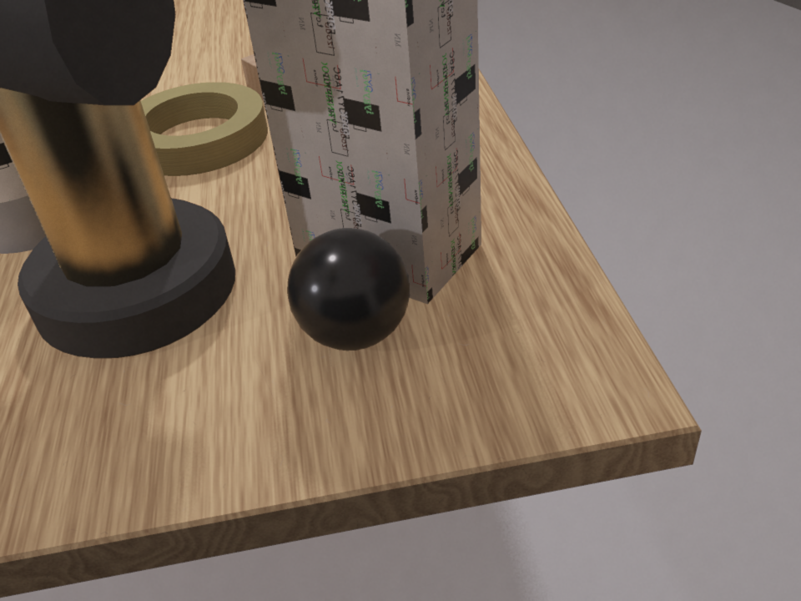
Prompt: Measure the ball seen at (348,289) to the surface at (158,213), straight line.
Options: 0.198 m | 0.128 m
Response: 0.128 m

Prompt: Measure the surface at (788,404) to the surface at (647,120), straight line.
Options: 0.652 m | 1.098 m
Response: 1.098 m

Prompt: Measure the surface at (218,275) to the surface at (385,63), straight line.
Options: 0.028 m | 0.092 m | 0.165 m | 0.051 m
Response: 0.165 m

Prompt: Measure the surface at (235,374) to the surface at (181,172), straight line.
Options: 0.234 m | 0.058 m | 0.117 m
Response: 0.234 m

Prompt: Which is farther out, the surface at (647,120) or the surface at (158,213)?
Options: the surface at (158,213) | the surface at (647,120)
Response: the surface at (647,120)

Prompt: How far into the scene is the ball seen at (348,289), counting from the camera?
Options: 0.597 m | 0.905 m | 1.373 m | 0.394 m
Response: 0.394 m

Prompt: Find the distance between the surface at (218,275) and the camera.
Options: 0.246 m | 0.462 m
Response: 0.462 m

